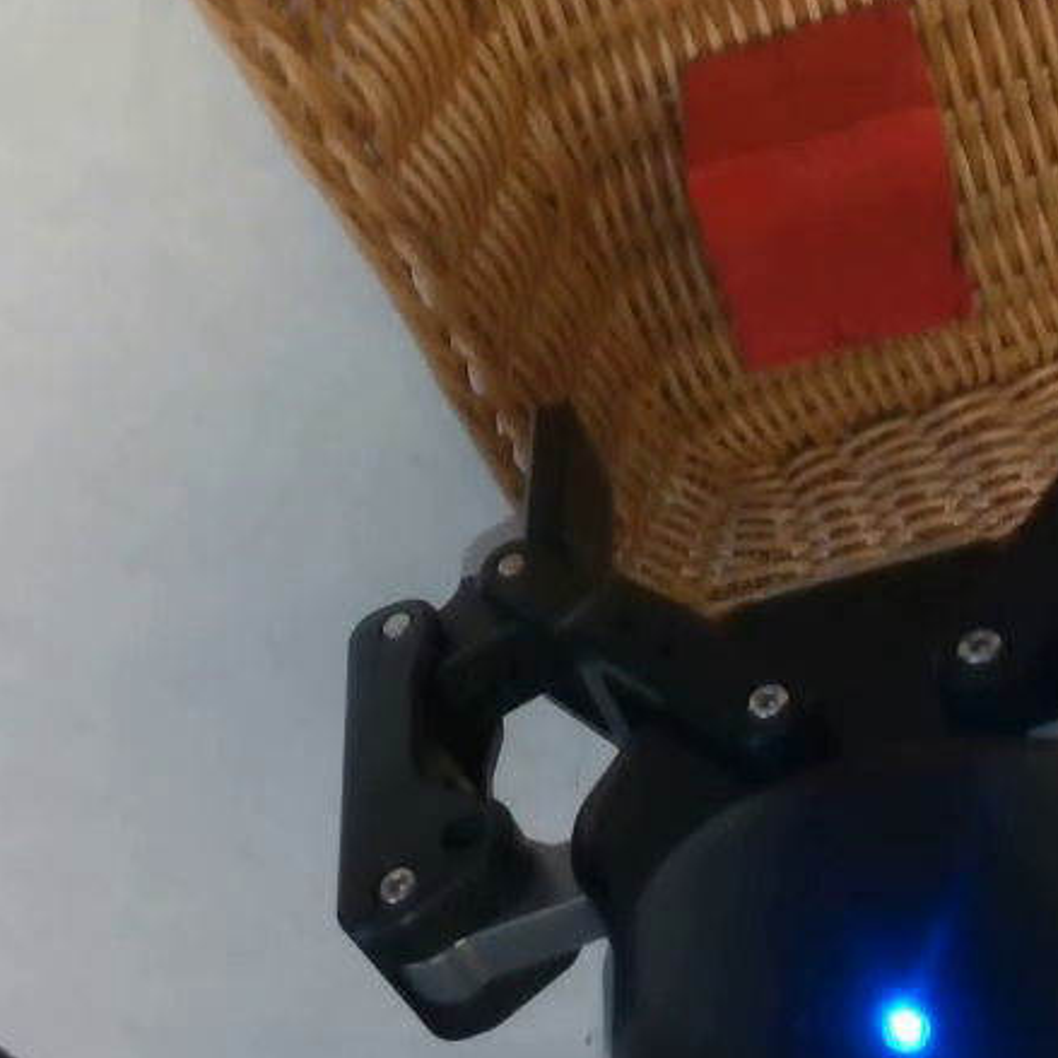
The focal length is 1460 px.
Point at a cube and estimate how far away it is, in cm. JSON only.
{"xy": [823, 196], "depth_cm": 28.1}
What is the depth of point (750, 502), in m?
0.396
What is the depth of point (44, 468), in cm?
41.7
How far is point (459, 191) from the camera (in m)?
0.310
